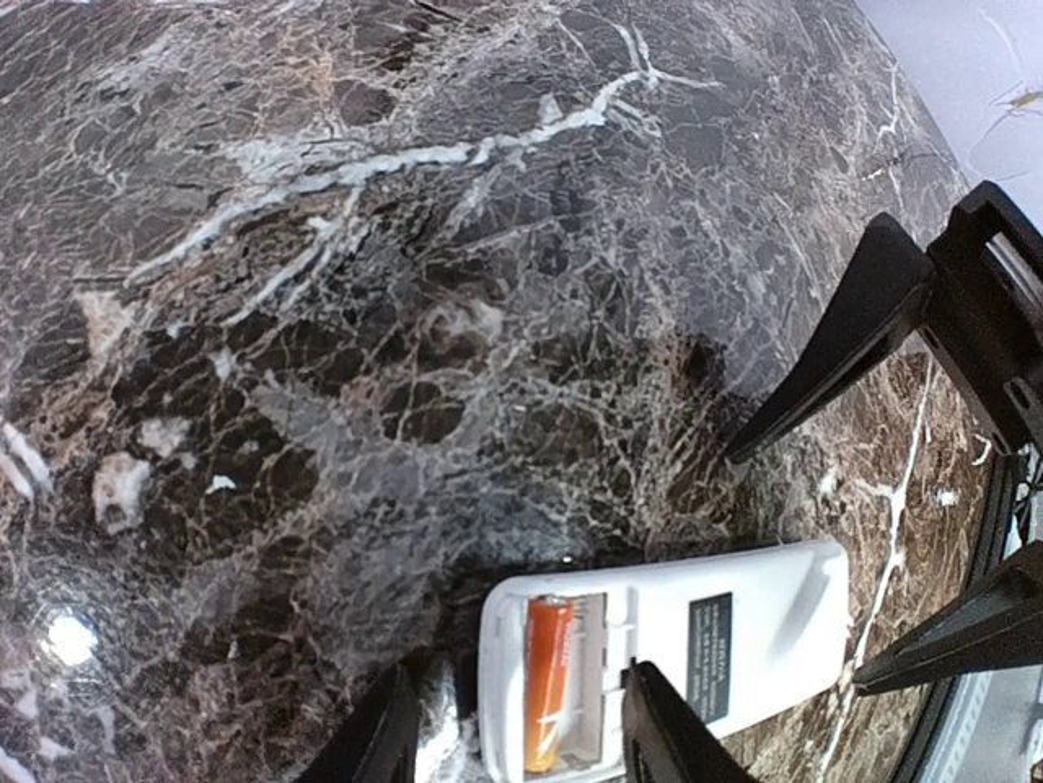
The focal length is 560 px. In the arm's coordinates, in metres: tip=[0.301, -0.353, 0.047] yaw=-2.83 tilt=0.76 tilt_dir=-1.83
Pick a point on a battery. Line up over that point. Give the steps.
Battery: at (551, 612)
Going straight down, the gripper lands at: (474, 662)
Offset right in the picture ≈ 0.015 m
Offset up in the picture ≈ 0.011 m
Picture right, in the arm's axes = (cos(yaw), sin(yaw)) = (cos(-2.83), sin(-2.83)) = (-0.952, -0.307)
Picture up, in the arm's axes = (-sin(yaw), cos(yaw)) = (0.307, -0.952)
Move = offset right · picture right + offset up · picture up = 0.015 · (-0.952, -0.307) + 0.011 · (0.307, -0.952) = (-0.011, -0.015) m
New position = tip + move = (0.301, -0.353) + (-0.011, -0.015) = (0.290, -0.368) m
Distance to move = √((-0.011)² + (-0.015)²) = 0.019 m
Already lined up (within 0.02 m)? 0.019 < 0.02, so yes
